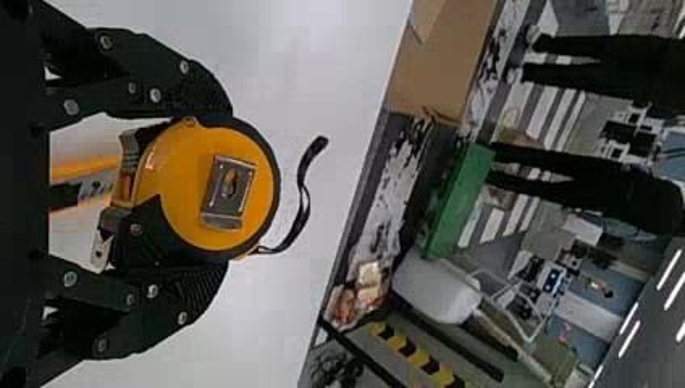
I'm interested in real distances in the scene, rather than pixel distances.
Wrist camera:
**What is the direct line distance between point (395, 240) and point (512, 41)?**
1.71 metres

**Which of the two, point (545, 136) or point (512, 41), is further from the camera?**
point (545, 136)

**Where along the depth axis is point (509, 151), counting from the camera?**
2.96 metres

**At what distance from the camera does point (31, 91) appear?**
0.08 metres

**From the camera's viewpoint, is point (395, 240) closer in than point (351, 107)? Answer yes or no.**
no

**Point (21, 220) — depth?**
0.08 metres

